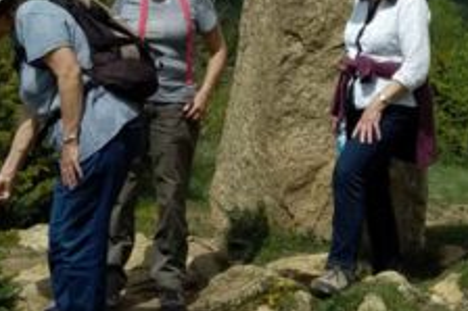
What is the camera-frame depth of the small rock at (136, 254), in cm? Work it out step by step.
Opposite edges: (142, 232), (128, 271)
Real span parallel to the image plane ≈ 25.0 cm
Span in the image = √((142 - 128)² + (271 - 232)²) = 41 px
Focal length ≈ 1200 px
Distance from the camera = focal length × real span / span in the image = 1200 × 25.0 / 41 = 731.7 cm
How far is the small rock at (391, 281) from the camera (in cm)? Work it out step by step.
Opposite edges: (366, 276), (418, 294)
Real span parallel to the image plane ≈ 26.8 cm
Span in the image = √((418 - 366)² + (294 - 276)²) = 55 px
Distance from the camera = focal length × real span / span in the image = 1200 × 26.8 / 55 = 584.7 cm
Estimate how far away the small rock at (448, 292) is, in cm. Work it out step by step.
Opposite edges: (429, 294), (464, 294)
Real span parallel to the image plane ≈ 17.7 cm
Span in the image = 464 - 429 = 35 px
Distance from the camera = focal length × real span / span in the image = 1200 × 17.7 / 35 = 606.9 cm
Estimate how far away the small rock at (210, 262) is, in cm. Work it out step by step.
Opposite edges: (199, 237), (199, 288)
Real span parallel to the image plane ≈ 30.2 cm
Span in the image = 288 - 237 = 51 px
Distance from the camera = focal length × real span / span in the image = 1200 × 30.2 / 51 = 710.6 cm
